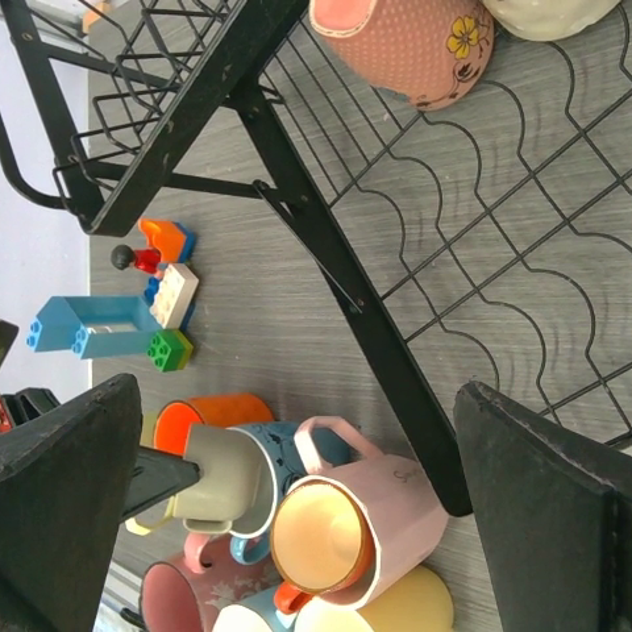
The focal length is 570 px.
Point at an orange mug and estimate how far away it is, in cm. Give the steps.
Location: (231, 408)
Edge pixels: (152, 438), (257, 398)
Span in the image = √((257 - 152)² + (438 - 398)²) = 112 px
Real span ≈ 10.2 cm
Depth = focal length × real span / span in the image = 570 × 10.2 / 112 = 51.9 cm
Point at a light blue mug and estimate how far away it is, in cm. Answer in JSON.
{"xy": [274, 435], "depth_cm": 42.1}
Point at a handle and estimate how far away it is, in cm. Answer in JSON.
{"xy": [336, 424], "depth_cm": 40.6}
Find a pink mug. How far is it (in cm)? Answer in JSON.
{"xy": [382, 483], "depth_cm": 36.5}
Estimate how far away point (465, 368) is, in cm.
39.2
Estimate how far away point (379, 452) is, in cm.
42.0
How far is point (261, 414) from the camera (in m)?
0.531
